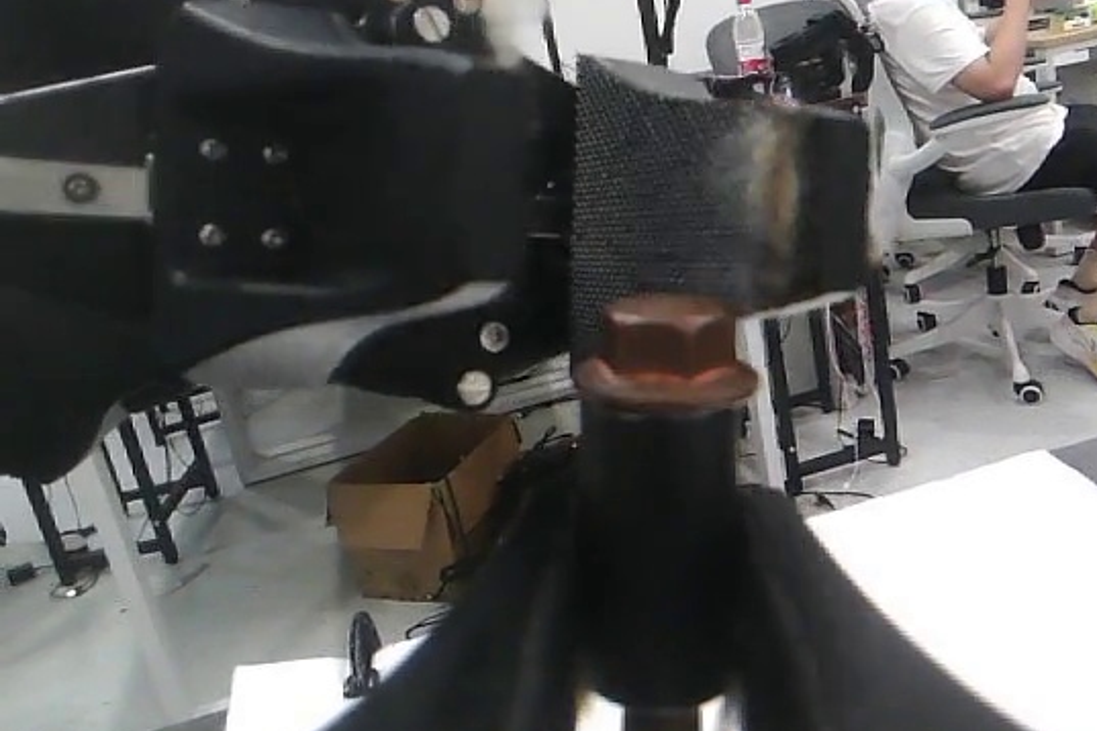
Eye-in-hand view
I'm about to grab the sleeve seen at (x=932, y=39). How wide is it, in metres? 0.184
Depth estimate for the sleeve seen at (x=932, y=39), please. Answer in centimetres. 221.5
